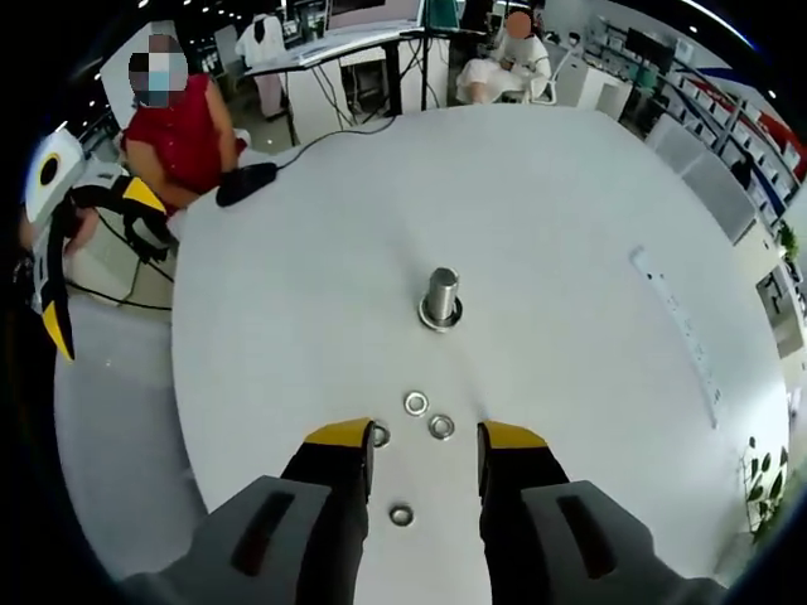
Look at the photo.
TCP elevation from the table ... 76 millimetres
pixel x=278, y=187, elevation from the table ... 0 millimetres
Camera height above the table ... 216 millimetres
